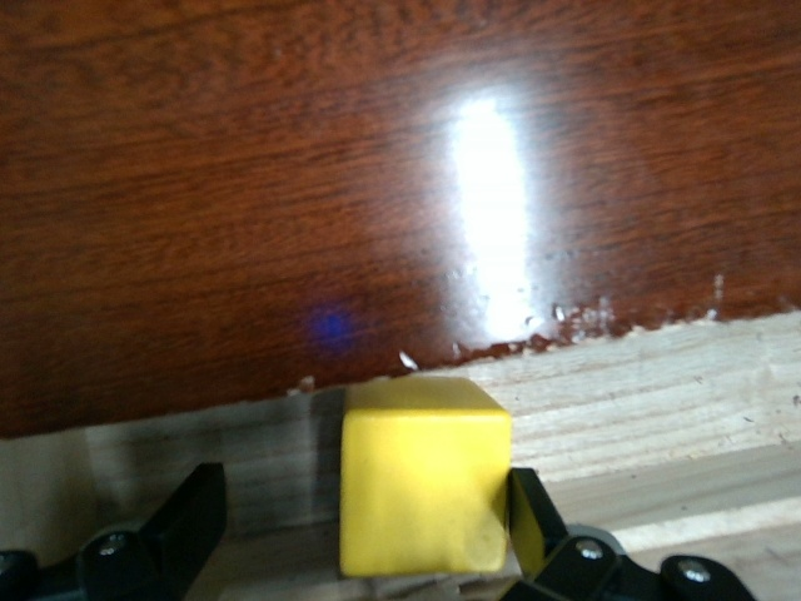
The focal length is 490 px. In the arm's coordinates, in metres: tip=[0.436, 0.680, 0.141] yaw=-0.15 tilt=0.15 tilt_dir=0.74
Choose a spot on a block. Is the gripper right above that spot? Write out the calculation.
Block: at (427, 441)
Where the gripper would land: (371, 478)
Offset right in the image ~ 0.015 m
Offset up in the image ~ 0.019 m
Image right, in the arm's axes = (cos(yaw), sin(yaw)) = (cos(-0.15), sin(-0.15)) = (0.989, -0.149)
Image up, in the arm's axes = (-sin(yaw), cos(yaw)) = (0.149, 0.989)
Move = offset right * image right + offset up * image up = 0.015 * (0.989, -0.149) + 0.019 * (0.149, 0.989) = (0.018, 0.017) m
Target = tip + move = (0.436, 0.680) + (0.018, 0.017) = (0.454, 0.697) m
Distance to move = sqrt(0.018**2 + 0.017**2) = 0.025 m
Lined up (within 0.02 m)? 0.025 >= 0.02, so no
